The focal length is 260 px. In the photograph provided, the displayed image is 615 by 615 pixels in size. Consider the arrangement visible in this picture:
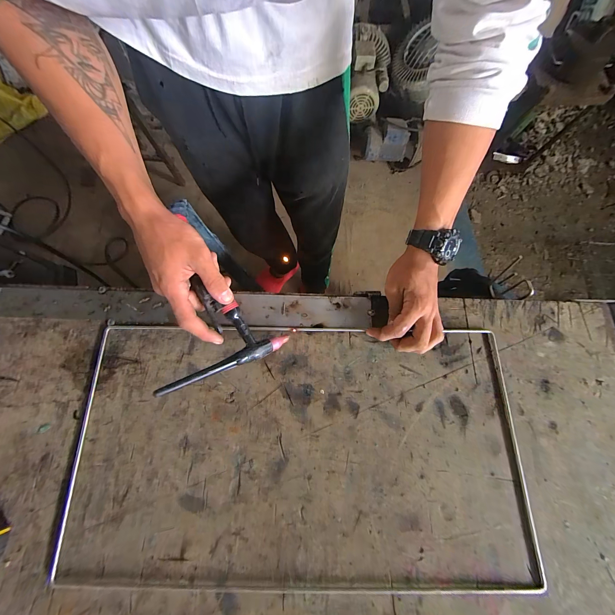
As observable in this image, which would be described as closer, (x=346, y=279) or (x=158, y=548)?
(x=158, y=548)

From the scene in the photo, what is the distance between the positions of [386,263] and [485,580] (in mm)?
1083

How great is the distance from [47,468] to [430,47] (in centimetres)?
180.1

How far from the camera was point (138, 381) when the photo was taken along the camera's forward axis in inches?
14.20

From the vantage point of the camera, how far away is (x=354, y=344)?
0.376 metres

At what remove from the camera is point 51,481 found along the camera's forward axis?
12.88 inches

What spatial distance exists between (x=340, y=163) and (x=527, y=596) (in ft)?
2.215

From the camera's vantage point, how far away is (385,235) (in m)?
1.289

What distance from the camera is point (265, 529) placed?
1.032ft

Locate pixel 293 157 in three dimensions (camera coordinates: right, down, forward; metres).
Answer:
(-0.027, -0.279, 0.488)

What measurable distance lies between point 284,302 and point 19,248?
0.836m

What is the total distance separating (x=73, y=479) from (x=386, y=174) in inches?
60.16

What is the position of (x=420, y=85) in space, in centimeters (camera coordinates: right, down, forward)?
(51.1, -100.5, 119.2)

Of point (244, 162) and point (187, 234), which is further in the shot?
point (244, 162)

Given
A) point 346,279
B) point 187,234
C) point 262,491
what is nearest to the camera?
point 187,234

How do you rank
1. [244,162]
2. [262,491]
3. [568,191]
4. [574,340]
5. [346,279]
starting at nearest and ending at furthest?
[262,491], [574,340], [244,162], [346,279], [568,191]

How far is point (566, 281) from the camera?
1327mm

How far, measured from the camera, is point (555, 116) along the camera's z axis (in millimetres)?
1467

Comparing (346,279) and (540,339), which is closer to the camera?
(540,339)

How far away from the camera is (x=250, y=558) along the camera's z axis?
30.6cm

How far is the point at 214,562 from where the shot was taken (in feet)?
0.997

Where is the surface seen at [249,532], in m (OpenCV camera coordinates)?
(-0.069, 0.268, 0.313)

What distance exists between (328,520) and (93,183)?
6.092ft
